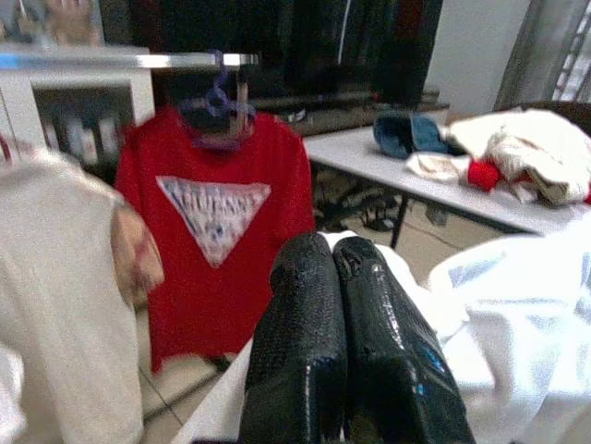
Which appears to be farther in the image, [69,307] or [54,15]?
[54,15]

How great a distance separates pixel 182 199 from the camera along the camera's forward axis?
0.820 metres

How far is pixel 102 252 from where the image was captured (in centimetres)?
56.6

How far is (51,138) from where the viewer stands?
3.503 ft

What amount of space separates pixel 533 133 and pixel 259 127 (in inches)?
22.93

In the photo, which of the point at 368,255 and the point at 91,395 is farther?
the point at 91,395

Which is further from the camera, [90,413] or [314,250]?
[90,413]

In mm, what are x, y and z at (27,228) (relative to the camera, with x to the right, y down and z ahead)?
(-400, 10, 541)

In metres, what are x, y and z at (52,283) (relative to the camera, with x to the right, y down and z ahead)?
(-0.388, 0.095, 0.578)

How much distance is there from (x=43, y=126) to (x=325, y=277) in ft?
4.047

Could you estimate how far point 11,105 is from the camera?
35.39 inches

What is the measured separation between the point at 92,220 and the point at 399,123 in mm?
723

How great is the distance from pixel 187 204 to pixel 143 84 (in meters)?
0.523

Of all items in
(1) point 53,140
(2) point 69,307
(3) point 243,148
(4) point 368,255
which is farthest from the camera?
(1) point 53,140

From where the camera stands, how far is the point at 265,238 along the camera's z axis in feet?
2.834

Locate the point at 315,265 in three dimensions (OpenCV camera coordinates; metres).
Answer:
(0.003, 0.008, 0.075)

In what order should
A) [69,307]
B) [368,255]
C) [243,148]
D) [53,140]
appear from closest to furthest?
[368,255], [69,307], [243,148], [53,140]

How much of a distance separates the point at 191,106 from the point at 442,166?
54.9 centimetres

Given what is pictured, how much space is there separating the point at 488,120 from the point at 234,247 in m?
0.695

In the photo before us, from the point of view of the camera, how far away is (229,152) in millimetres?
788

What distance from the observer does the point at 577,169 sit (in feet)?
2.560

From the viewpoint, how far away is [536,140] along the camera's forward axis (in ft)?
2.599

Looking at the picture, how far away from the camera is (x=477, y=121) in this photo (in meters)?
0.940
